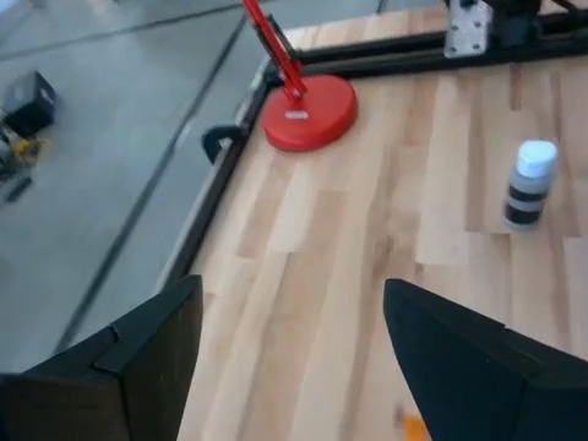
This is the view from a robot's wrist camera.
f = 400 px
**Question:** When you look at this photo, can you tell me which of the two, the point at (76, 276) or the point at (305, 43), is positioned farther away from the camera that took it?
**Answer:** The point at (76, 276).

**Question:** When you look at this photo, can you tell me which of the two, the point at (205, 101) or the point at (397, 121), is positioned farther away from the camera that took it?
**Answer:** The point at (205, 101).

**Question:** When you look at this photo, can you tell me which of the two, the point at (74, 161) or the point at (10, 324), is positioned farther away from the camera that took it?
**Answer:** The point at (74, 161).

